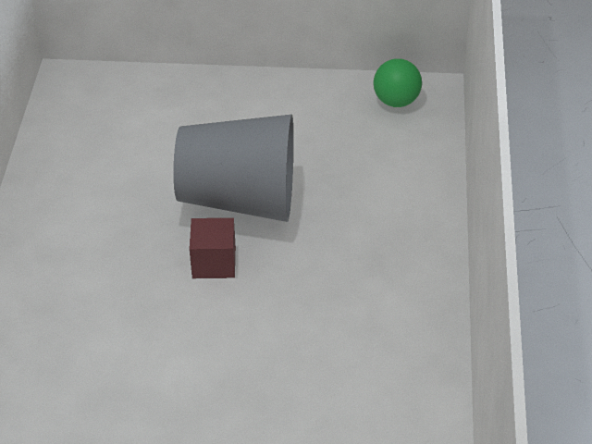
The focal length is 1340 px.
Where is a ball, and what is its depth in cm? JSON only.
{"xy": [397, 82], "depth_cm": 115.5}
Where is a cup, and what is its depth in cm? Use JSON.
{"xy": [237, 166], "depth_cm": 103.3}
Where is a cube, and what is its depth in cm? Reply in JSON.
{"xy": [213, 248], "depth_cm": 102.0}
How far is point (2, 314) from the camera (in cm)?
101.9
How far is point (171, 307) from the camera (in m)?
1.02
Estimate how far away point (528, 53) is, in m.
1.24
